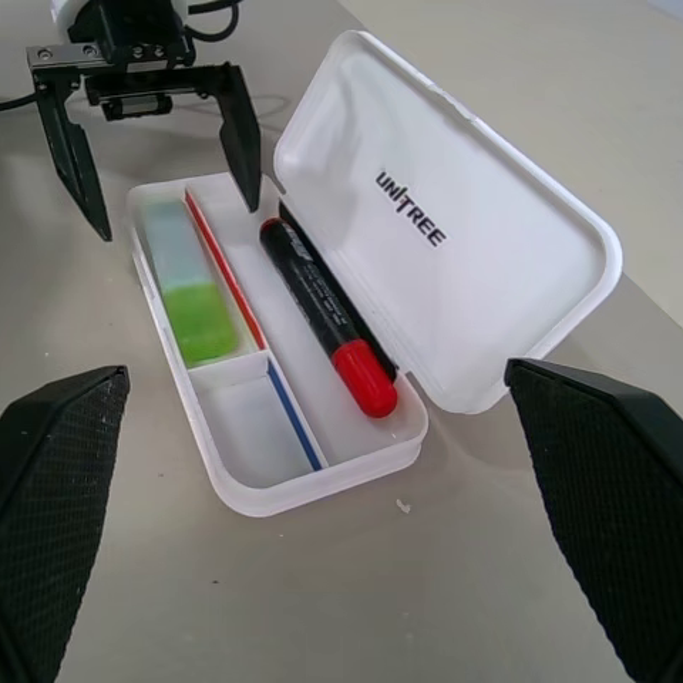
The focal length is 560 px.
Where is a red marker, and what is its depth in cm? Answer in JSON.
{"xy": [360, 370], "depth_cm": 23.2}
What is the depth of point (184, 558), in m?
0.193
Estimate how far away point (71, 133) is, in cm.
25.0
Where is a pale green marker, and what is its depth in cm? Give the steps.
Location: (192, 299)
Endpoints: (160, 289), (209, 271)
Size in the image = sqrt((209 - 160)^2 + (289 - 271)^2) = 52 px
True size ≈ 2.5 cm
Distance from the camera = focal length * true size / size in the image = 560 * 2.5 / 52 = 26.9 cm
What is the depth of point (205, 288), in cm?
26.2
